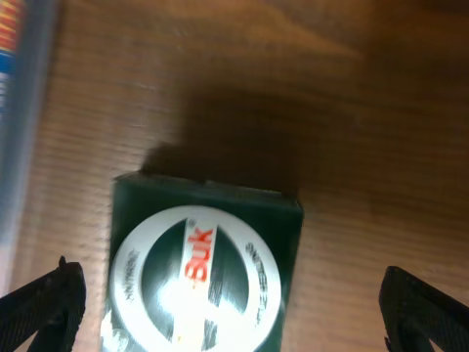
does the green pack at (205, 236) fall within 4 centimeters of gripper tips yes
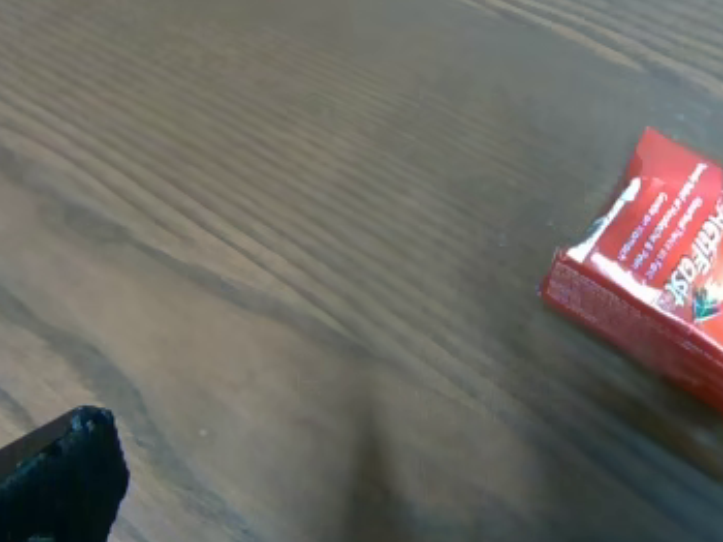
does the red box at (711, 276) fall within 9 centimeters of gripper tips no
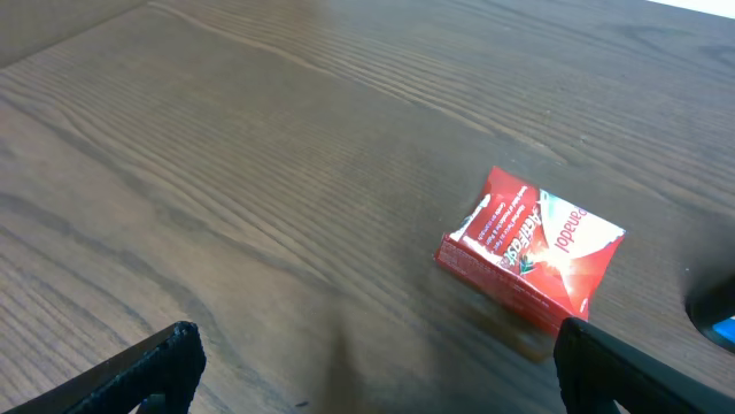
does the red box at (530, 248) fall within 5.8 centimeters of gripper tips no
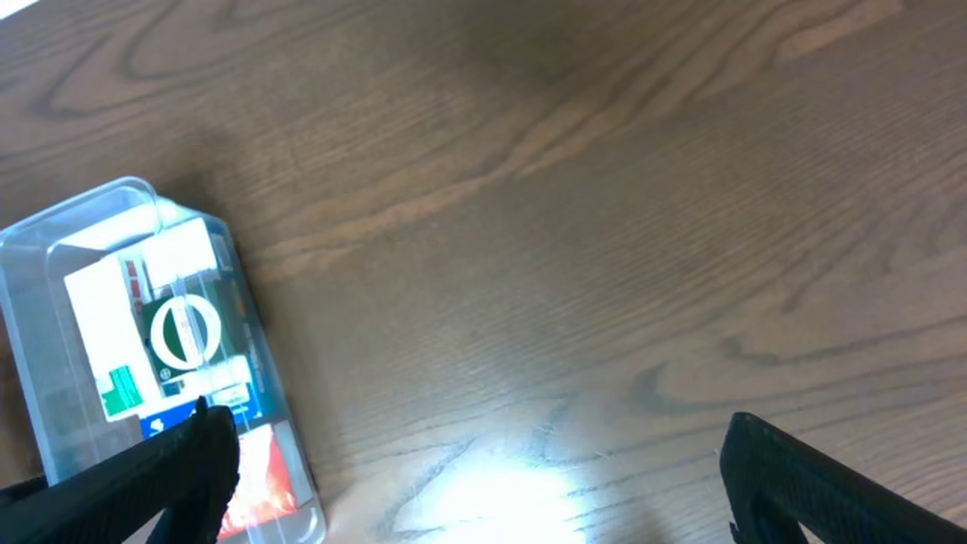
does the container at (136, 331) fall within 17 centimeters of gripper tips no
